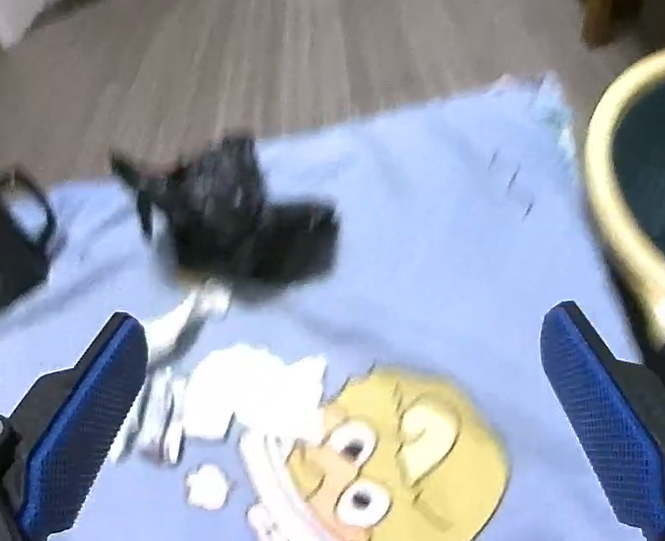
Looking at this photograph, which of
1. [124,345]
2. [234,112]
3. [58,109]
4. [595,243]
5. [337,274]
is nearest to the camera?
[124,345]

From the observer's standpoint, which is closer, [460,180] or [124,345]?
[124,345]

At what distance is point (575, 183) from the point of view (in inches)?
13.49

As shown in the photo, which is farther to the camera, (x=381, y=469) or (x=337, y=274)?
(x=337, y=274)

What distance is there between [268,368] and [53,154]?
2.998ft

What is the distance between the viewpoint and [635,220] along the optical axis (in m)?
0.443

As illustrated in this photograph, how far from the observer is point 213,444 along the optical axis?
1.013 ft

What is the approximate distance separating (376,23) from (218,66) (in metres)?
0.327

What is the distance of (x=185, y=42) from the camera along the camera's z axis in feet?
3.627

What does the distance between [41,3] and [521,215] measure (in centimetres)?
213.0

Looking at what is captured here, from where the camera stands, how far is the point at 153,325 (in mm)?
351

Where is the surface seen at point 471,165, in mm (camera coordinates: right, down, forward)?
(96, -71, 357)

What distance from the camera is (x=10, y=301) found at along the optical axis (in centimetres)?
39.7

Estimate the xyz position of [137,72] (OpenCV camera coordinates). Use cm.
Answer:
(-44.2, -42.8, 108.7)

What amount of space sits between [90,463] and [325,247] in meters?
0.287

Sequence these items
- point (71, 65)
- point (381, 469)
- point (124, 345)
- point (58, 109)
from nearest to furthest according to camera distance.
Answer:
1. point (124, 345)
2. point (381, 469)
3. point (58, 109)
4. point (71, 65)

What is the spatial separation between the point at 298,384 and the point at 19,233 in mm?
275

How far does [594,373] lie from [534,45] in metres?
0.836

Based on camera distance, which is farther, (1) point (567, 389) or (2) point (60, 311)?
(2) point (60, 311)

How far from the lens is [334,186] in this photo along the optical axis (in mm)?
392

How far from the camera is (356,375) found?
1.015 feet

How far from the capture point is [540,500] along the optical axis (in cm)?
23.7

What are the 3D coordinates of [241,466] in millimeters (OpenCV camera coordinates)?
(-52, 116, 297)
